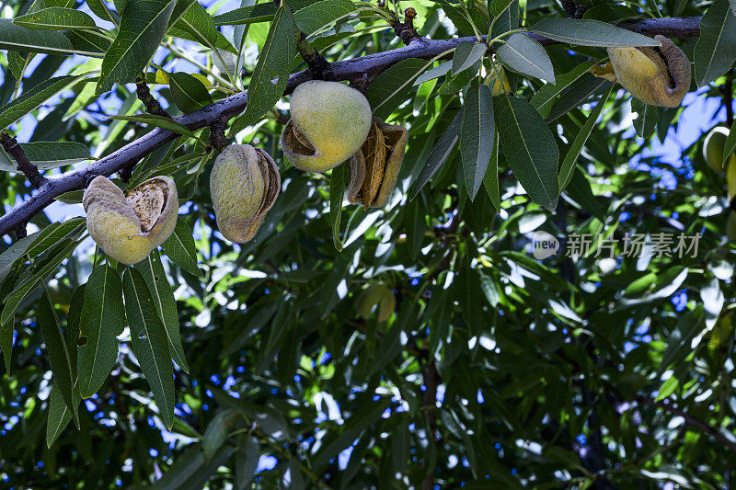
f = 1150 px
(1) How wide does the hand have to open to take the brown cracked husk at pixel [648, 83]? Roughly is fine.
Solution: around 3 cm
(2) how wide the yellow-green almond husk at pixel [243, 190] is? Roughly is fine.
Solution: around 3 cm
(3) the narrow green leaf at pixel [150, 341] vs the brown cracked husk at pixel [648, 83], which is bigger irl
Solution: the narrow green leaf
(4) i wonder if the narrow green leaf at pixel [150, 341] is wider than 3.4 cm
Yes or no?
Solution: no
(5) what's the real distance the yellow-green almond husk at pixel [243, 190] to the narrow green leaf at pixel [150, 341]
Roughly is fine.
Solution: around 10 cm
